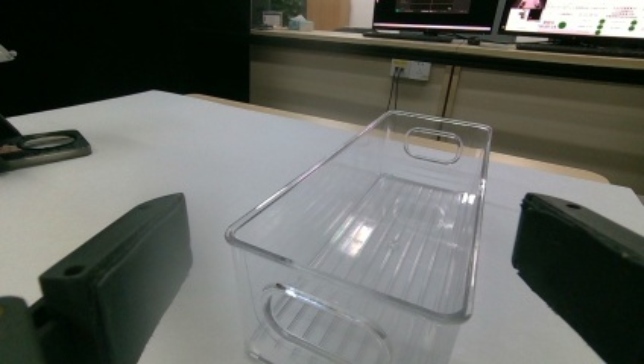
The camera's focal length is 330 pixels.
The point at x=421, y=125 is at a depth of 32.7 centimetres.
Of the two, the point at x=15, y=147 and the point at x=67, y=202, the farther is the point at x=15, y=147.
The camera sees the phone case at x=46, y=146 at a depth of 38.0 centimetres.
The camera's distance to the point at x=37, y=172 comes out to 33.8 centimetres.
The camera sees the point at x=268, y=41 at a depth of 136.6 centimetres.
